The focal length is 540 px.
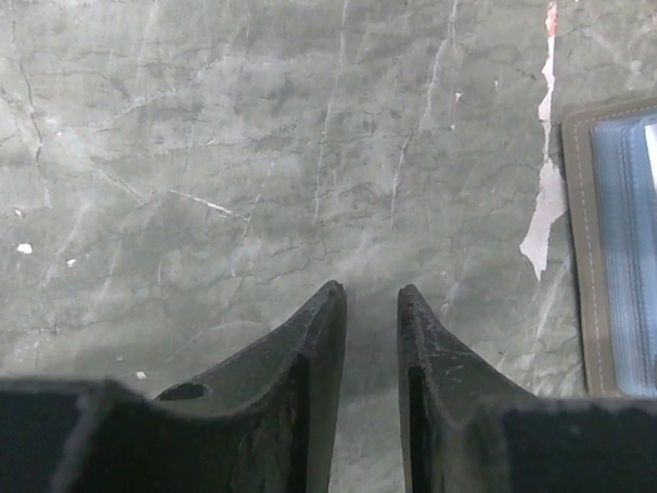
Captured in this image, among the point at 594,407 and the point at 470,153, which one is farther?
the point at 470,153

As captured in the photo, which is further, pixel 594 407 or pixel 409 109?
pixel 409 109

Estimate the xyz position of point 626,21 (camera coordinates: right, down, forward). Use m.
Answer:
(0.098, -0.074, 0.165)

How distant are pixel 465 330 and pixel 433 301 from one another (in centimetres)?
1.6

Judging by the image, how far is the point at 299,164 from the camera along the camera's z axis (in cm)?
15.5

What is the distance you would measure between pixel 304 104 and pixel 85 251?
0.070 metres

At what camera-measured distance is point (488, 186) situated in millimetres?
167

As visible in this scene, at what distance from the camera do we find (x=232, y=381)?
0.274ft

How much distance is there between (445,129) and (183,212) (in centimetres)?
7.9

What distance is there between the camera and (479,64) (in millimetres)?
159

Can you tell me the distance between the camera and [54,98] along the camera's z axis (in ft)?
0.464

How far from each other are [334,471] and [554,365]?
3.28 inches

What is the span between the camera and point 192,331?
0.520 feet

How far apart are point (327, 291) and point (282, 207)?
33mm

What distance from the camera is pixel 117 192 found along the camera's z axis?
148 millimetres

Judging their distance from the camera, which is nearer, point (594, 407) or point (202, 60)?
point (594, 407)

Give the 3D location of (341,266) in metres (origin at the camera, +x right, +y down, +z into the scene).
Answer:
(0.004, 0.006, 0.163)

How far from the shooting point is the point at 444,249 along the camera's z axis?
6.62 inches

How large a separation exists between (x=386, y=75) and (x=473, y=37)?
0.030 metres

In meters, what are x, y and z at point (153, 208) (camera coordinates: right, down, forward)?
(-0.046, -0.010, 0.151)

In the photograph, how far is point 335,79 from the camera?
153mm
